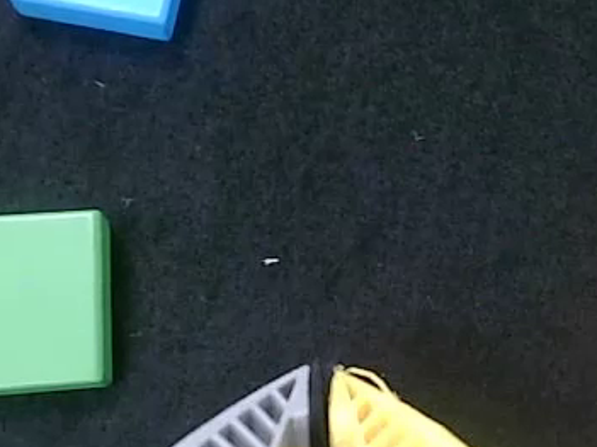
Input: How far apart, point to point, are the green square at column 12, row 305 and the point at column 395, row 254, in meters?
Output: 0.077 meters
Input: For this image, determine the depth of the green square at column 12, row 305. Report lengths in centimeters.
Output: 15.5 centimeters
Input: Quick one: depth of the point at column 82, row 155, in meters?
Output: 0.173 meters
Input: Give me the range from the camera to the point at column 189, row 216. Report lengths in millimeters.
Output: 169 millimeters
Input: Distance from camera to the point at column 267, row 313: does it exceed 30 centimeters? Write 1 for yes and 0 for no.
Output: 0
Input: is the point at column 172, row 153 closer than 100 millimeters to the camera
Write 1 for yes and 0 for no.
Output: 0
